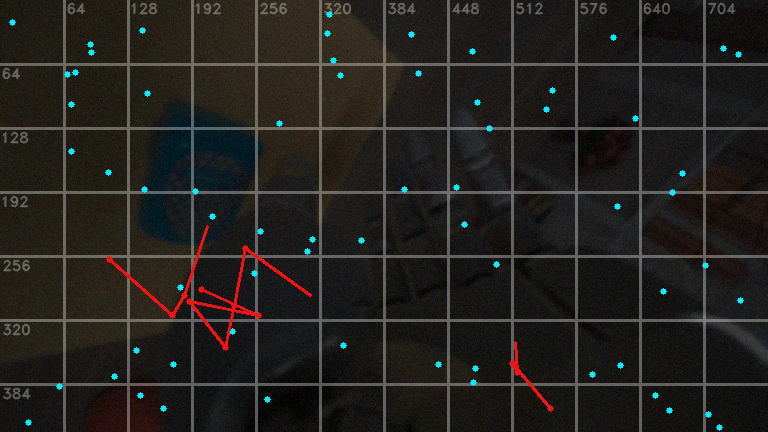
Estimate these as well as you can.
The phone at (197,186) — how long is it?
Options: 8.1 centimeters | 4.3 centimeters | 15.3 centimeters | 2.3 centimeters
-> 8.1 centimeters
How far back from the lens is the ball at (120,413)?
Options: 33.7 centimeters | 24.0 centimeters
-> 24.0 centimeters
